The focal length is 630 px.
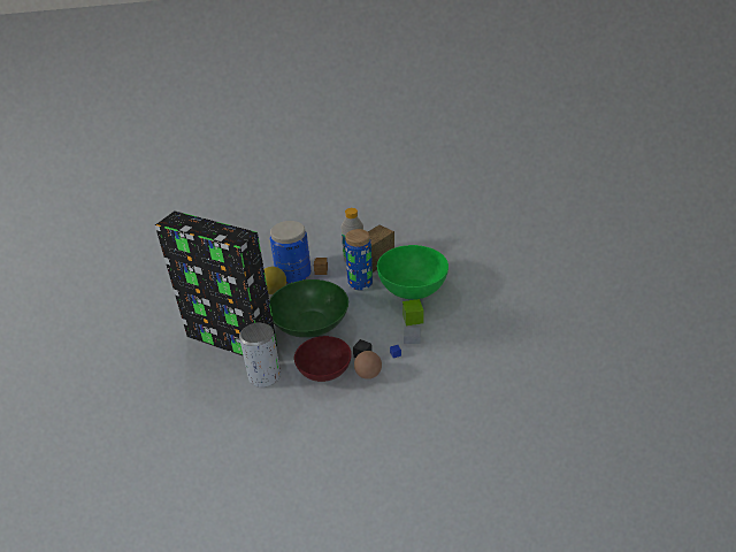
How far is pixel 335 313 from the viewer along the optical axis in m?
1.424

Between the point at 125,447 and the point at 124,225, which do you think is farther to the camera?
the point at 124,225

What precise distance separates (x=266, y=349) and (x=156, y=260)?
586 mm

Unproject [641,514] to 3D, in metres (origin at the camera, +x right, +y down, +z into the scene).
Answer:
(0.445, 0.389, 1.009)

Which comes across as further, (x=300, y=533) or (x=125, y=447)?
(x=125, y=447)

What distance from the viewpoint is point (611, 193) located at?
182.5cm

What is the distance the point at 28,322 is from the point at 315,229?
28.79 inches

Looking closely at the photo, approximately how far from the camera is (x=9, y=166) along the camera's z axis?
2.114 metres

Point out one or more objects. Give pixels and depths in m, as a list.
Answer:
- block (413, 312): 1.377 m
- bowl (308, 307): 1.455 m
- can (260, 354): 1.211 m
- box (215, 278): 1.232 m

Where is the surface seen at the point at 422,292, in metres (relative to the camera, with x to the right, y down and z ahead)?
(0.123, 0.038, 1.411)

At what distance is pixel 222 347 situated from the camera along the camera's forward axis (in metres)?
1.360

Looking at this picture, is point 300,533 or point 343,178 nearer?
point 300,533

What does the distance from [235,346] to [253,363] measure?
0.126m

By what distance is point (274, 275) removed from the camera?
146.8cm

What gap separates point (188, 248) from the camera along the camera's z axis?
1.218 metres

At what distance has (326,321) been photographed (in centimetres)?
141.6

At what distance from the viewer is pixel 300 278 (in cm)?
153.3

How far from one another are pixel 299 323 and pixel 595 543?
2.436 feet
